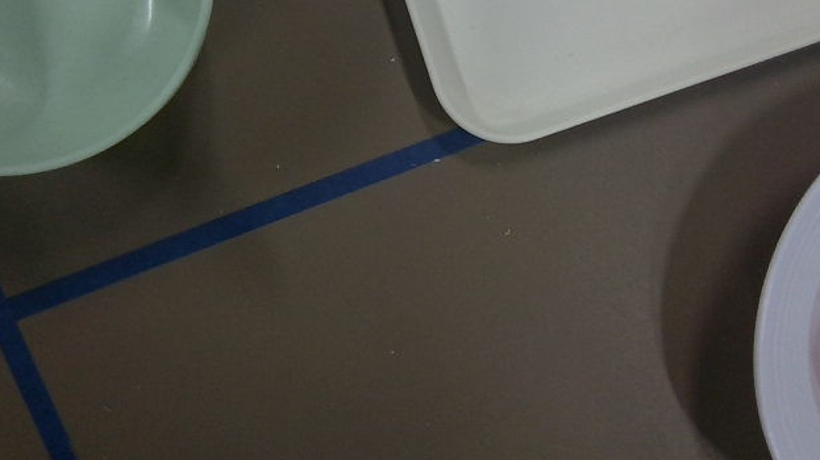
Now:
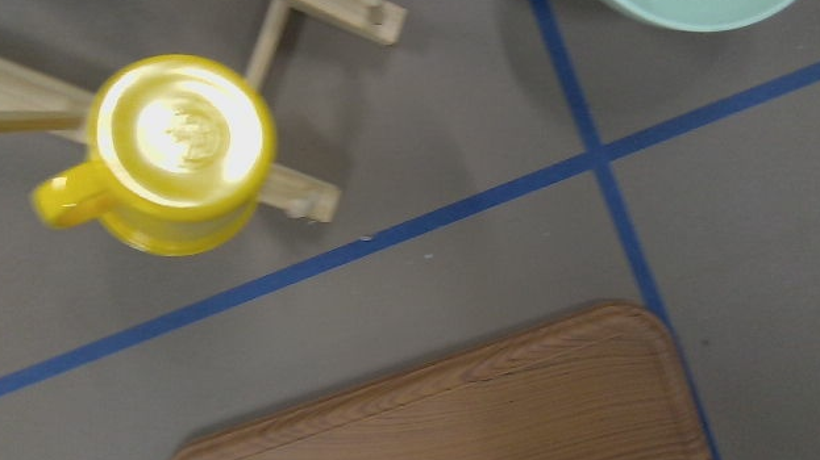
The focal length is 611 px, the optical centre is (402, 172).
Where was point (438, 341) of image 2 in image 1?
out of view
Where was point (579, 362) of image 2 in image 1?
out of view
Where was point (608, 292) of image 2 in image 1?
out of view
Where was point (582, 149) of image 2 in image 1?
out of view
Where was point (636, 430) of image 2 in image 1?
out of view
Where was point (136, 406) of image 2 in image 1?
out of view
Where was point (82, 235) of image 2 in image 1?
out of view
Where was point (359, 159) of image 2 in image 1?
out of view
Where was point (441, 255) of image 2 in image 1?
out of view
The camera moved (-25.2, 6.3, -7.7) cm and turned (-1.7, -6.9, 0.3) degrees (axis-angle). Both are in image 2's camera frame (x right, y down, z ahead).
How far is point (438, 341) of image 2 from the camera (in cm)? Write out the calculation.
Match in image 1: out of view, so can't triangulate
Estimated depth: about 34.8 cm
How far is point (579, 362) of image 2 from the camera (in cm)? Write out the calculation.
Match in image 1: out of view, so can't triangulate
Estimated depth: about 33.7 cm
